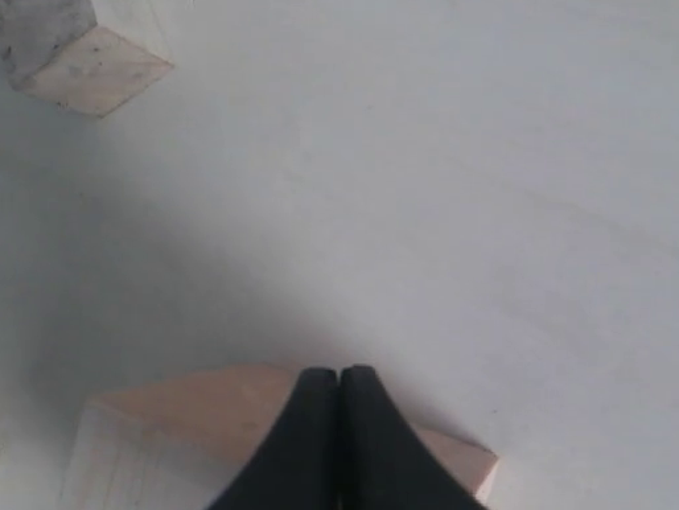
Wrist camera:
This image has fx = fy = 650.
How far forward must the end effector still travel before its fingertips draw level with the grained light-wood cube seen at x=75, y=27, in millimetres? 119 mm
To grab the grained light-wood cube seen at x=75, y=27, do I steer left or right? Left
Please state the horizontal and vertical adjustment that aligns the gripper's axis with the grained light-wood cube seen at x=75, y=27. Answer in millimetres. Left by 81 mm, up by 63 mm
